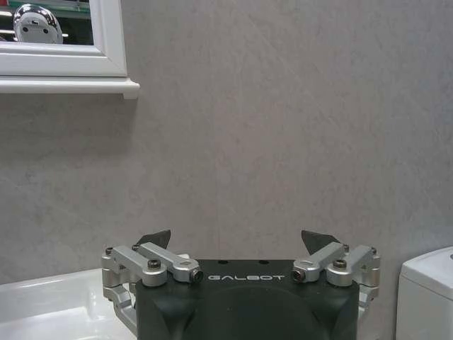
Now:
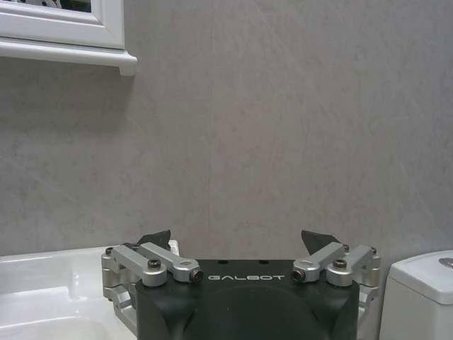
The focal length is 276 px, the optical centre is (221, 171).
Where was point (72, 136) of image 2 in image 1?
[81, 161]
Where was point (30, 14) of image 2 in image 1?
[38, 52]
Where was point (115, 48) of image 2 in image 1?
[117, 76]
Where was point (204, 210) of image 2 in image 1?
[213, 223]
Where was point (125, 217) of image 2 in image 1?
[137, 235]
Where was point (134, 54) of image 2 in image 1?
[136, 79]
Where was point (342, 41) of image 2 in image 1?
[338, 47]
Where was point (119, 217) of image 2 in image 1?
[131, 235]
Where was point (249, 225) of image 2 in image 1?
[258, 234]
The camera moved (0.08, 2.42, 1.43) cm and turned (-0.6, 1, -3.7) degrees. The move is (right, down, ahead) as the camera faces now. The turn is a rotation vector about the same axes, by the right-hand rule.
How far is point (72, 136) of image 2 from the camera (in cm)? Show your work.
Same point in image 1: (81, 161)
Lens distortion: small
Without the rotation = (81, 161) rotated by (0.6, -1, 3.7) degrees = (76, 149)
Parallax in y = 149 - 136 = 13 px
Pixels from centre = 149 - 171 = -22 px
Depth = (focal length * move down - pixels from centre * move ahead) / parallax = (276 * 2.42 - (-22) * 1.43) / 13 = (667.92 - (-31.46)) / 13 = 699.38 / 13 = 53.8 cm
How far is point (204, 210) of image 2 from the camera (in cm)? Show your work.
Same point in image 1: (213, 223)
Lens distortion: small
Without the rotation = (213, 223) rotated by (0.6, -1, 3.7) degrees = (205, 219)
Parallax in y = 219 - 210 = 9 px, too small to triangulate
Estimated depth ≈ 65.5 cm
